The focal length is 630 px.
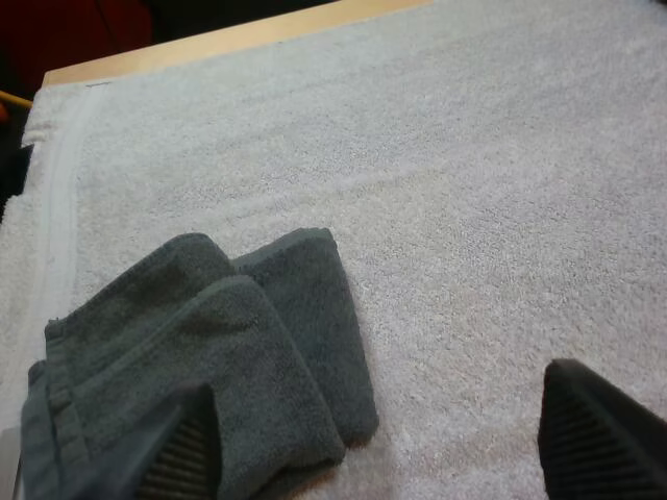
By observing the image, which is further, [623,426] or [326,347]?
[326,347]

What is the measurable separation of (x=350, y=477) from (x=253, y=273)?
0.359 ft

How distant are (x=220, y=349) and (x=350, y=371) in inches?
2.29

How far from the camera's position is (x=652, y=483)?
8.2 cm

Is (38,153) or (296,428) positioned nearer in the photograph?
(296,428)

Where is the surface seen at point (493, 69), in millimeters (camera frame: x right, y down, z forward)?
(102, -133, 442)

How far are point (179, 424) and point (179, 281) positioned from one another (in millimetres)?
228

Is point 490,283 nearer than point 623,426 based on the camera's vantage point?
No

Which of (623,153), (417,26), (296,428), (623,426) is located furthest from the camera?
(417,26)

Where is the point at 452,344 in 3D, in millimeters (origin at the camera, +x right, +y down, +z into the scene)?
(50, 39, 298)

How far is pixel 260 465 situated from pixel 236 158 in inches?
9.08

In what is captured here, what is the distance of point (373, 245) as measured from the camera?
1.149 feet

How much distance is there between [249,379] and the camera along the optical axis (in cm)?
27.0

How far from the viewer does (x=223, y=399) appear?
26.8 cm

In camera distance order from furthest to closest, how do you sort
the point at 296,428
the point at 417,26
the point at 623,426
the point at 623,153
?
the point at 417,26, the point at 623,153, the point at 296,428, the point at 623,426

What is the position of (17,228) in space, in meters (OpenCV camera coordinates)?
(-0.211, -0.021, 0.412)

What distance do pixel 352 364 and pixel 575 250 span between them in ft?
0.430

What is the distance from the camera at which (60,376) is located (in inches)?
11.95

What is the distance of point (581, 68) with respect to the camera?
42.6cm

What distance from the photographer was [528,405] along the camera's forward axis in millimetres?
272

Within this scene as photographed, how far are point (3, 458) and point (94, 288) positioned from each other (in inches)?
4.06

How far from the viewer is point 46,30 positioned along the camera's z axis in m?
0.861

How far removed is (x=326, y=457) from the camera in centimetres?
26.0
